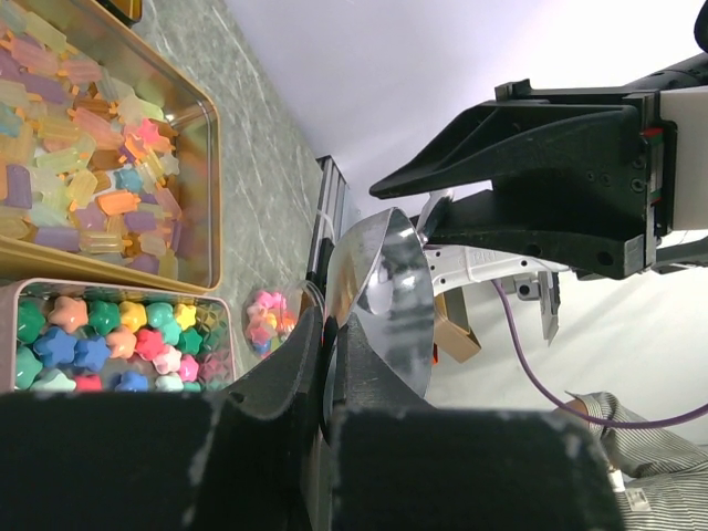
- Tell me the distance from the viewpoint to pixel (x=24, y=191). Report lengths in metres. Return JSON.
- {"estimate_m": 0.262}
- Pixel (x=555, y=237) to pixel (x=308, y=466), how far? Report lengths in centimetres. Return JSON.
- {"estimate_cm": 17.2}
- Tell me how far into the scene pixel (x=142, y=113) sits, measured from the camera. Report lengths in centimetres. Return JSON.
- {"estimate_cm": 36.9}
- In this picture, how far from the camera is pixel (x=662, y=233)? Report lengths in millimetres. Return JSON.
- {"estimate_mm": 188}
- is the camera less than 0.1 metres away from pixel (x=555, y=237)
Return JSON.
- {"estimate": false}
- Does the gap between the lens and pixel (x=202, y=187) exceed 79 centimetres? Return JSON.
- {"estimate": false}
